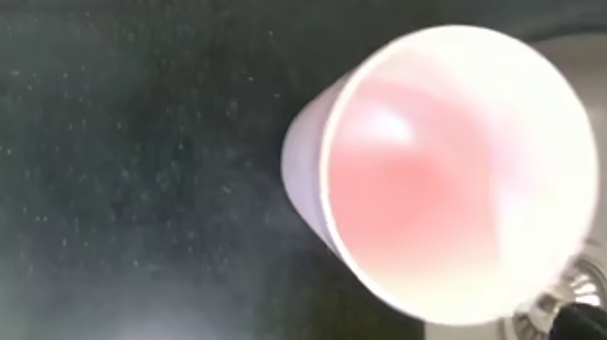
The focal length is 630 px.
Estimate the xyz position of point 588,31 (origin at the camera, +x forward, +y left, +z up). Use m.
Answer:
(0.298, -0.127, 0.063)

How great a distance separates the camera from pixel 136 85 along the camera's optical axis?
0.229 metres

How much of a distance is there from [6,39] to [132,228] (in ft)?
0.272

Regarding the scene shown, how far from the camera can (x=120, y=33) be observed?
227 millimetres

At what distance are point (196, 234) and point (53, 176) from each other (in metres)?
0.057

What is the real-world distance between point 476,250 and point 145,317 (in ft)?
0.388

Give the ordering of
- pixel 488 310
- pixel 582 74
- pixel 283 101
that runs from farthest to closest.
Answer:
pixel 582 74, pixel 283 101, pixel 488 310

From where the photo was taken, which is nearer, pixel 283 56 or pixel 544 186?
pixel 544 186

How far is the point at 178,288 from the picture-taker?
233 mm

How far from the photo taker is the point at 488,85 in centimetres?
19.5

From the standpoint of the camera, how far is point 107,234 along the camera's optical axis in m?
0.225

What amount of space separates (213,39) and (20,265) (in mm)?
110

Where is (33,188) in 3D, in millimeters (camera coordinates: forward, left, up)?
(216, 97, -7)

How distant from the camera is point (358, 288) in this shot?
25.7 centimetres

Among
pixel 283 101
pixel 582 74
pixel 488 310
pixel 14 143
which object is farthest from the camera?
pixel 582 74

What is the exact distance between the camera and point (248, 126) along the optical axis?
0.243 meters

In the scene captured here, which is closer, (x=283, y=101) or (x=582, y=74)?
(x=283, y=101)

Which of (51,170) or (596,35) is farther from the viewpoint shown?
(596,35)

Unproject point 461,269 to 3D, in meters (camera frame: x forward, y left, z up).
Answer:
(0.196, -0.046, -0.029)

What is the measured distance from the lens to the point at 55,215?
8.60 inches

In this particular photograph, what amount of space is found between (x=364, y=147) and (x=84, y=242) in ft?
0.361

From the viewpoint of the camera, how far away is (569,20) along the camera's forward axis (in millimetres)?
294

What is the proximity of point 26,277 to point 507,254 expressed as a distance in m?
0.159
